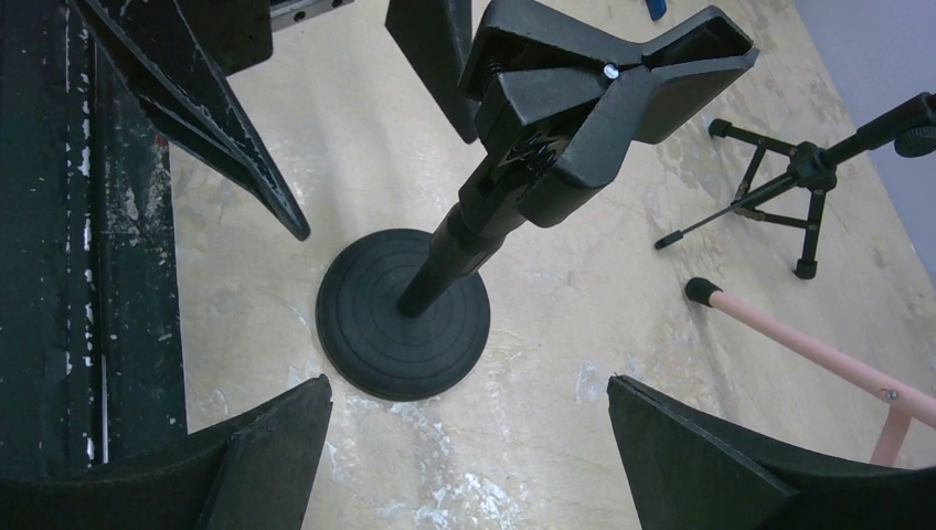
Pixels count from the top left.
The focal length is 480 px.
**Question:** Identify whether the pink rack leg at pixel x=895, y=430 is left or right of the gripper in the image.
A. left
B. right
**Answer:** B.

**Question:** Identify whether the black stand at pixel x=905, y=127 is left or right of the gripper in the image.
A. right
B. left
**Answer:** A.

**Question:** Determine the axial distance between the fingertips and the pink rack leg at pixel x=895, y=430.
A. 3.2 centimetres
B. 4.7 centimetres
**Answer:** B.

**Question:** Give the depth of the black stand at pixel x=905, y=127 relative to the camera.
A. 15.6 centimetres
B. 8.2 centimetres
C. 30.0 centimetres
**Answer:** C.

